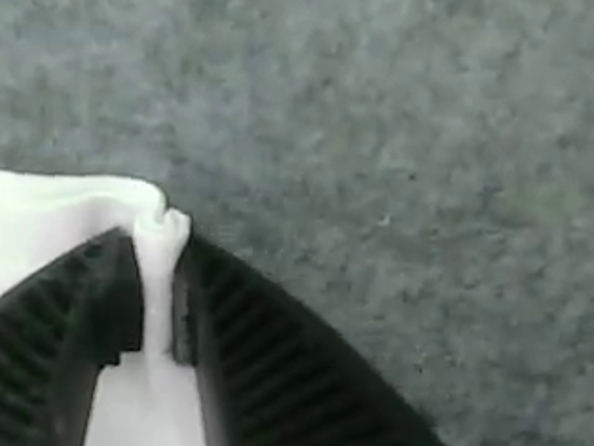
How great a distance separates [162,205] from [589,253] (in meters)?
0.060

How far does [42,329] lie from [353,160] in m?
0.047

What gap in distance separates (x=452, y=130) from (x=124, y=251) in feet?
0.157

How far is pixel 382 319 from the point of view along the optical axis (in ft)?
0.420

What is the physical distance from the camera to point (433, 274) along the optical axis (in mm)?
127

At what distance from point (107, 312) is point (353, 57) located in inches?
1.87

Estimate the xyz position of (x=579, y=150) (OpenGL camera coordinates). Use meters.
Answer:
(0.038, 0.010, -0.123)

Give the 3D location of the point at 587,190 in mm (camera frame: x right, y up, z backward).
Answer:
(40, 5, -125)

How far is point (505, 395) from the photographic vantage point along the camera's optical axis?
134 millimetres

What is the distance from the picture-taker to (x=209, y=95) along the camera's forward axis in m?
0.116

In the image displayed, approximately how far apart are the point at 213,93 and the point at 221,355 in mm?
35

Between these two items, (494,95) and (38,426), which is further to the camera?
(494,95)

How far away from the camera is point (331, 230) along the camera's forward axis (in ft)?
0.404

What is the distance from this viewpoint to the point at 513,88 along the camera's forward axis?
0.120 meters

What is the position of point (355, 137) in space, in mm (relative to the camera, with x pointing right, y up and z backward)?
(8, 12, -119)

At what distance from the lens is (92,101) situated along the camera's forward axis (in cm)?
11.4

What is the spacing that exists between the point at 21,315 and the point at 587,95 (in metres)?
0.080

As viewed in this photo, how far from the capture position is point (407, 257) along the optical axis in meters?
0.125

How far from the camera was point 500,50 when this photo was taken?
0.118 meters

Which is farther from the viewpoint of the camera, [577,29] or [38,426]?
[577,29]

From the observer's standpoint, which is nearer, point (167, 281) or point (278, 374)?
point (278, 374)
